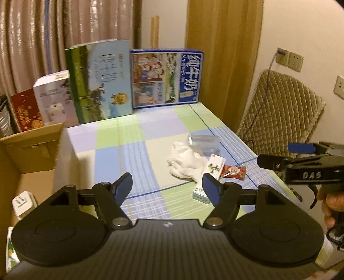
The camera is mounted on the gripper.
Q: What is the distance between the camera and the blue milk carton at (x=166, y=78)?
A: 571mm
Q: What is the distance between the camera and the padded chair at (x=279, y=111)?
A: 683mm
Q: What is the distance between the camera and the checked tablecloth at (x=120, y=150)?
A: 424mm
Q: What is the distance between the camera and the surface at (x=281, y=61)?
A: 632mm
